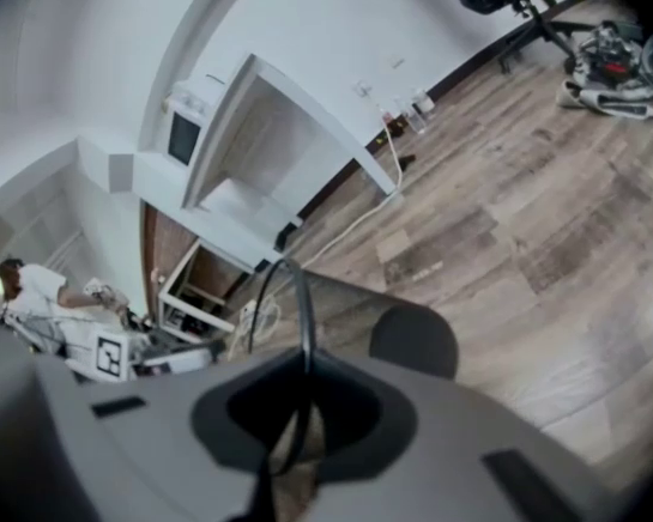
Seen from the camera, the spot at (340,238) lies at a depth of 87.9cm.
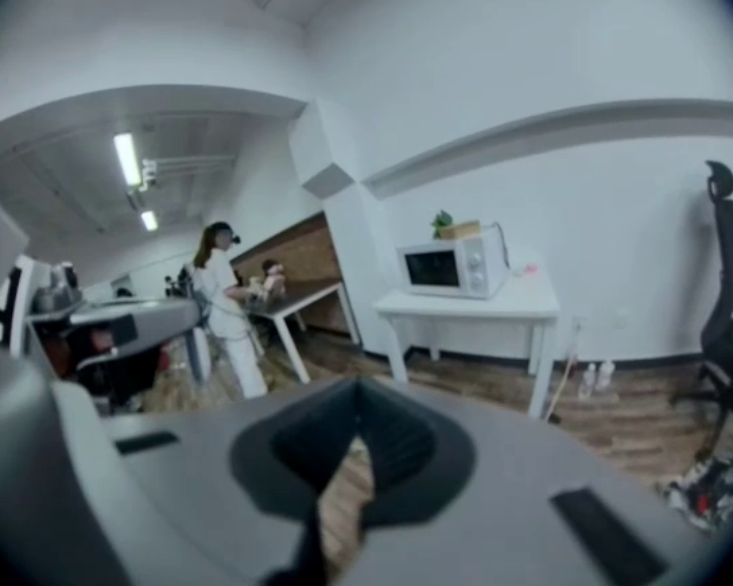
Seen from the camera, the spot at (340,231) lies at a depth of 152.7cm.
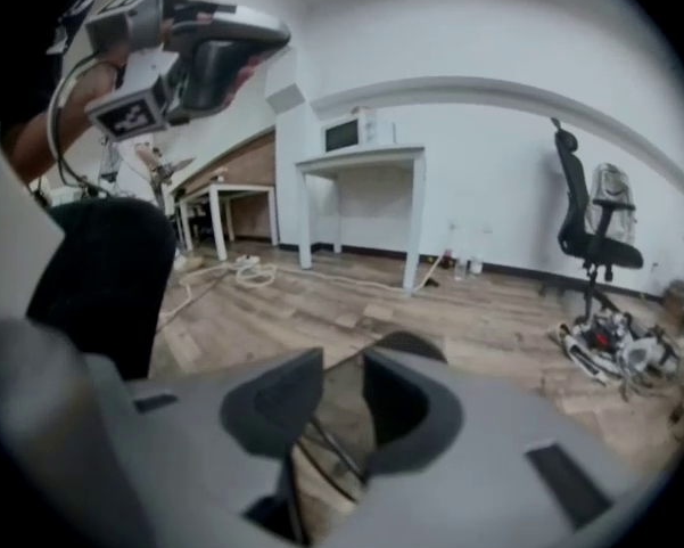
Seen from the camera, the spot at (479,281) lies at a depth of 100.4cm.
